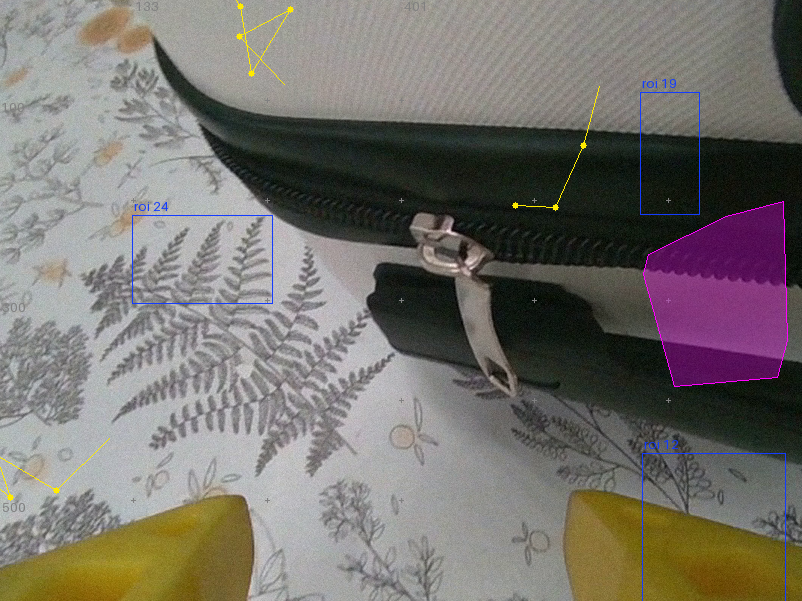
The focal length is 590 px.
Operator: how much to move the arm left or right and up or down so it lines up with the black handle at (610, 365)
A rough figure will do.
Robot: Lining the jaws up with the black handle at (610, 365) requires a translation of 39 mm right and 12 mm up.
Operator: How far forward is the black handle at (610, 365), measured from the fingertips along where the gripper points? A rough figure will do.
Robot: In the pointing direction, the distance still to close between the jaws and the black handle at (610, 365) is 27 mm.
